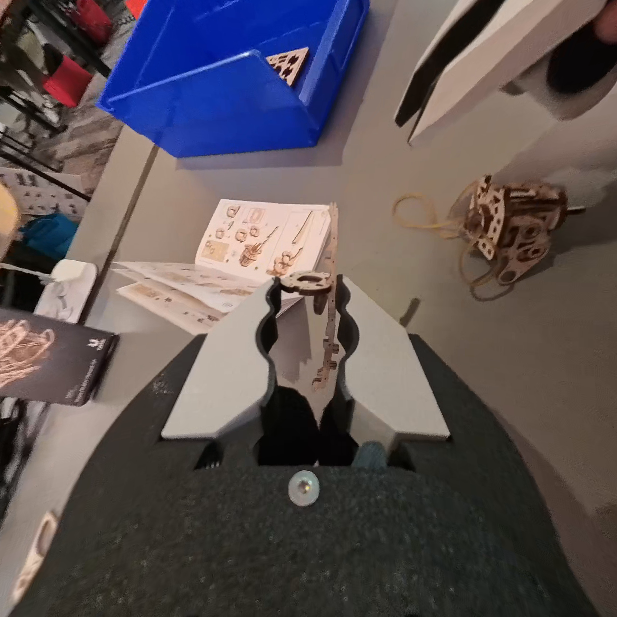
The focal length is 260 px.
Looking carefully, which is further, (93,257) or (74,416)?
(93,257)

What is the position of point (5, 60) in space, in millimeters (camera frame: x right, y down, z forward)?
(-3315, -2707, 2831)

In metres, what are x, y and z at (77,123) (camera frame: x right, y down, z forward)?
(-2.591, -2.082, 2.909)

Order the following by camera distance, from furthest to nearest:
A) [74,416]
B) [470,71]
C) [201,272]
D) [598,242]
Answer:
[74,416] → [201,272] → [598,242] → [470,71]

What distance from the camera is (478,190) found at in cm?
16.4

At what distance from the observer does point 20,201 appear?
1.644 metres

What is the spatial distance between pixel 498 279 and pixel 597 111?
0.432 ft

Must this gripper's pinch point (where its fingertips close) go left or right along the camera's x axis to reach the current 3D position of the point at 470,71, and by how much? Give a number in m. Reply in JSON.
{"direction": "right", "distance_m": 0.063}

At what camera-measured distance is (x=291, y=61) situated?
326 mm

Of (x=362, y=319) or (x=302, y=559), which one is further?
(x=362, y=319)

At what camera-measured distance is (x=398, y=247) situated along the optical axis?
0.209m

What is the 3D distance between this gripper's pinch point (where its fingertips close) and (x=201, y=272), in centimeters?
16.4

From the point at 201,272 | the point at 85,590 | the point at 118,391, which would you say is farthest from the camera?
the point at 118,391

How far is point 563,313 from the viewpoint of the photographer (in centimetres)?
15.4

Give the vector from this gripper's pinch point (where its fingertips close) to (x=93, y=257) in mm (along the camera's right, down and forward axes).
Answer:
(-370, -73, 293)

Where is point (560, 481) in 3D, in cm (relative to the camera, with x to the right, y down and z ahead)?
(13.3, 9.2, 13.7)

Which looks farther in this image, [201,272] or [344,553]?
[201,272]

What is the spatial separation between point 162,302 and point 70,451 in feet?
0.922

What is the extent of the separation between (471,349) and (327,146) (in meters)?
0.239

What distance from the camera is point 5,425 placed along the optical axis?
0.395 m

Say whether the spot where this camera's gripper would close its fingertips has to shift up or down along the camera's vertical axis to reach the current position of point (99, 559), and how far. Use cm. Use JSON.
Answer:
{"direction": "down", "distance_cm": 5.5}

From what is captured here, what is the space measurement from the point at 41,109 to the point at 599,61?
17.260 ft

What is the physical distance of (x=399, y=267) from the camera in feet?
0.671

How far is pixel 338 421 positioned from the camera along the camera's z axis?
0.192 metres

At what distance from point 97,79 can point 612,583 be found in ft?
15.802

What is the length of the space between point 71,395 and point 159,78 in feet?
1.453

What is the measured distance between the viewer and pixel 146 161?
1.484ft
